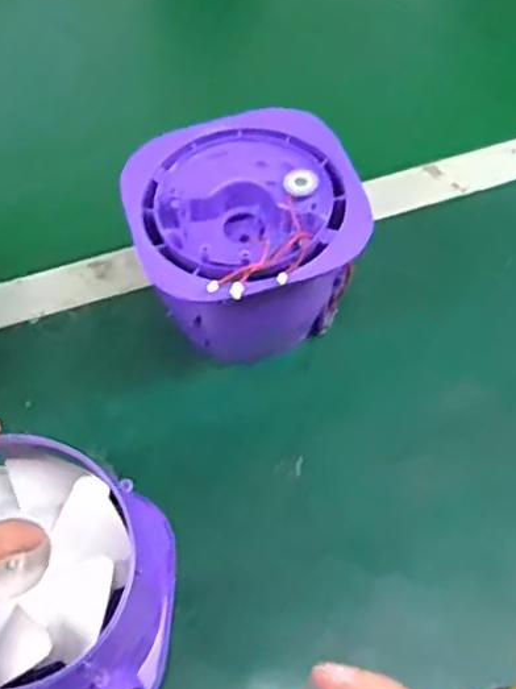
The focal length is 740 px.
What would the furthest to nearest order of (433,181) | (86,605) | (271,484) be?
(433,181), (271,484), (86,605)

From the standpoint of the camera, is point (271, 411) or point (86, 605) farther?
point (271, 411)

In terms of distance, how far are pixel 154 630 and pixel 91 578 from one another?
2.66 inches

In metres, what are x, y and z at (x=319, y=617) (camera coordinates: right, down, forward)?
(0.034, 0.154, 0.418)

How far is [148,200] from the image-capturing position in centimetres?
44.7

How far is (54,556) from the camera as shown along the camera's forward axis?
348 millimetres

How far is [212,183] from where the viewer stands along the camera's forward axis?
0.46 metres

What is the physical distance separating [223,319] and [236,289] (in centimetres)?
5.5

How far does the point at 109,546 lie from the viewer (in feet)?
1.17

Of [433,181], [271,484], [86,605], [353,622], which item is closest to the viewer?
[86,605]

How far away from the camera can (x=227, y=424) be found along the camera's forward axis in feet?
1.59

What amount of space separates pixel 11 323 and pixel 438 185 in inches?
13.15

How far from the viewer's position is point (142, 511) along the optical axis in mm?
431

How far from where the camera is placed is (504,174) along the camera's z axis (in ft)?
1.87

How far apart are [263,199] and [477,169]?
0.643ft

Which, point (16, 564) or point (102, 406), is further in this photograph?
point (102, 406)

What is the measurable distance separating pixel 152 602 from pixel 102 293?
22.7cm

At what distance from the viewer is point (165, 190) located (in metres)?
0.45

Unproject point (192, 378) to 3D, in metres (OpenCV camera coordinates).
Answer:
(-0.045, 0.024, 0.498)

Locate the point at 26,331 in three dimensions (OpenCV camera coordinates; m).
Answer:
(-0.164, -0.009, 0.510)

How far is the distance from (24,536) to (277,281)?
0.617 ft

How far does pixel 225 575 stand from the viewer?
441mm

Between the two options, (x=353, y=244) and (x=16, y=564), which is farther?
(x=353, y=244)
